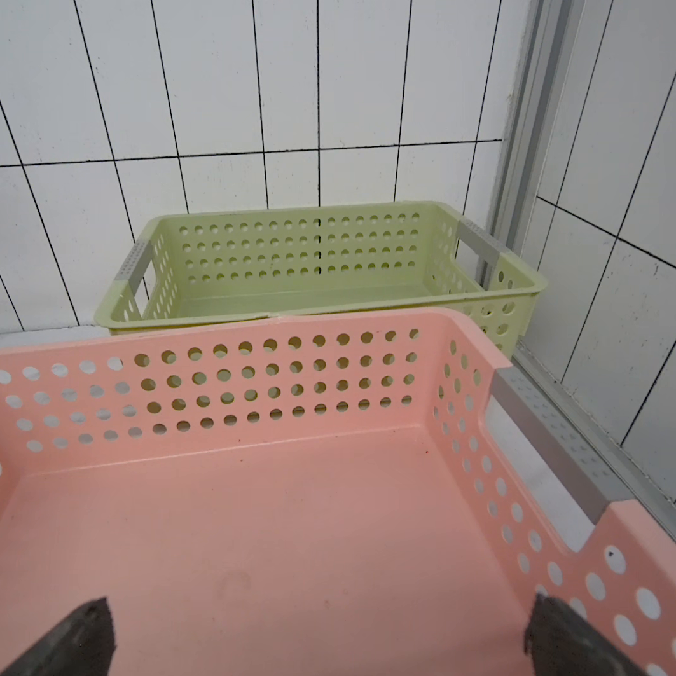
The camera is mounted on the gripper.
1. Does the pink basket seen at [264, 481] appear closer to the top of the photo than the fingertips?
Yes.
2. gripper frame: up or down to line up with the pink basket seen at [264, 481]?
Go down.
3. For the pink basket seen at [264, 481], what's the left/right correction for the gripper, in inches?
1.3 in to the left, roughly.
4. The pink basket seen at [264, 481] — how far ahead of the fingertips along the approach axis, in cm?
14.9 cm more.
